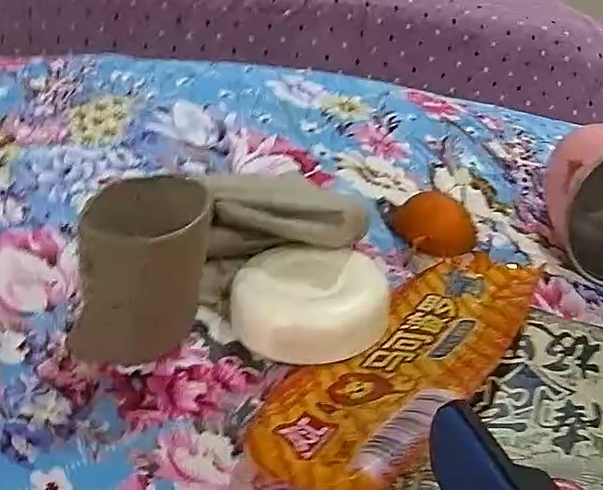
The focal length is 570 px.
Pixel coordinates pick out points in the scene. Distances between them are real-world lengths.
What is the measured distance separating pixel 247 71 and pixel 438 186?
0.502 ft

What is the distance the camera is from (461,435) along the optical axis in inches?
4.09

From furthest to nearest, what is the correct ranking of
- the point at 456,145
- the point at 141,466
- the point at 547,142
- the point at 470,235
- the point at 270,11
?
1. the point at 270,11
2. the point at 547,142
3. the point at 456,145
4. the point at 470,235
5. the point at 141,466

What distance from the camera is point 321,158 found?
0.314 metres

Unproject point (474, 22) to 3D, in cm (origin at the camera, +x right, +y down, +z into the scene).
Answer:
(30.7, -37.1, 89.3)

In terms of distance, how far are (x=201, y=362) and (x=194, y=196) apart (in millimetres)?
59

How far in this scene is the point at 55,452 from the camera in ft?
0.519

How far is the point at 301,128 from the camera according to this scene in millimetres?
333

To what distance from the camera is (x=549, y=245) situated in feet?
0.977

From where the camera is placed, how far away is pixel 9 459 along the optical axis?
15.2 centimetres

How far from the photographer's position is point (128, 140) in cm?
30.0

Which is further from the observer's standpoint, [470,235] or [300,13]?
[300,13]

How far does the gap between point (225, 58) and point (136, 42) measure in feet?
0.484

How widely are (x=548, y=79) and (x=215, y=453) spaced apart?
96.9cm

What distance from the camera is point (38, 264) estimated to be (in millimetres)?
219

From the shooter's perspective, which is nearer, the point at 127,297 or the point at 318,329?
the point at 127,297

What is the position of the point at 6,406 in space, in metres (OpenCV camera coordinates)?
(-0.096, 0.054, 0.166)

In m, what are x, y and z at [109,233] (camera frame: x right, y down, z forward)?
(-0.056, -0.004, 0.163)

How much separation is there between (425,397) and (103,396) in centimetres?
10.4

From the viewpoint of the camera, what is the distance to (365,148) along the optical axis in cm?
32.9

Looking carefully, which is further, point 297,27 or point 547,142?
point 297,27

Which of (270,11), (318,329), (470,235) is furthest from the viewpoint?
(270,11)

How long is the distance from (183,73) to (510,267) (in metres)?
0.246
